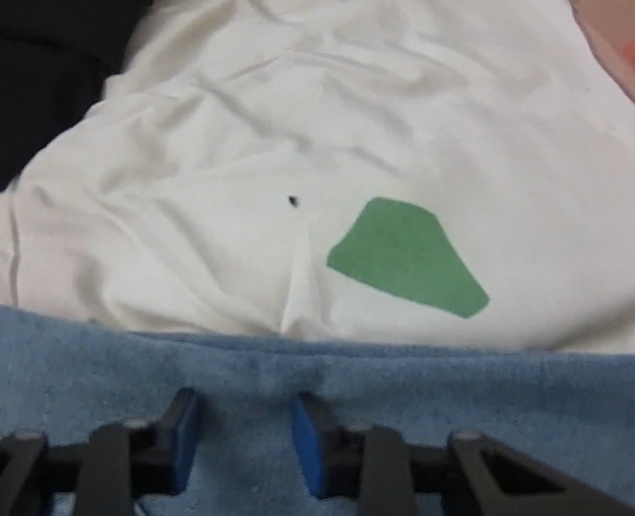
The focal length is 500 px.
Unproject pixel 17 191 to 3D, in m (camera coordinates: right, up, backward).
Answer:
(-0.128, 0.030, -0.181)

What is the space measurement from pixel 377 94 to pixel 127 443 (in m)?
0.17

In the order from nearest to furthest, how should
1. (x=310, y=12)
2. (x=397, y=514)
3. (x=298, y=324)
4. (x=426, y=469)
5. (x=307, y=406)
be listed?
(x=397, y=514) < (x=426, y=469) < (x=307, y=406) < (x=298, y=324) < (x=310, y=12)

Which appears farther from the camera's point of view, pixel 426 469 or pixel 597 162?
pixel 597 162

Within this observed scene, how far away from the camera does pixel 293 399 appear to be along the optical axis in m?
0.14

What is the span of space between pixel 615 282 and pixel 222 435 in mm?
143

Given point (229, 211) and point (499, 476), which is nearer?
point (499, 476)

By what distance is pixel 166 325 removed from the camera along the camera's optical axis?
0.15m

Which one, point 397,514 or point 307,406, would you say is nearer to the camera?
point 397,514

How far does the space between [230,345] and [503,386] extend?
8.3 centimetres

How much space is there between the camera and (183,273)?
0.538 feet

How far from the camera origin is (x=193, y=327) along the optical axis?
0.508 feet

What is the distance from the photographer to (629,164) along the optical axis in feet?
0.57

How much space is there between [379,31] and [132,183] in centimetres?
13.5

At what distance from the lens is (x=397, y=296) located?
15.8cm

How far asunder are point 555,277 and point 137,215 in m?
0.15

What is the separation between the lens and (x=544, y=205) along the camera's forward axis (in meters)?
0.17

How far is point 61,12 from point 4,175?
0.296 ft

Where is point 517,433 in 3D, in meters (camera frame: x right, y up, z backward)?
(0.061, -0.051, -0.131)

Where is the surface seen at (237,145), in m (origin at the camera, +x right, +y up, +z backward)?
(-0.031, 0.045, -0.189)

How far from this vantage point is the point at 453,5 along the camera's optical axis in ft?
0.73

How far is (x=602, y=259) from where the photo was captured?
157 mm

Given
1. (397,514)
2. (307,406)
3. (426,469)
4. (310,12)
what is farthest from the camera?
(310,12)
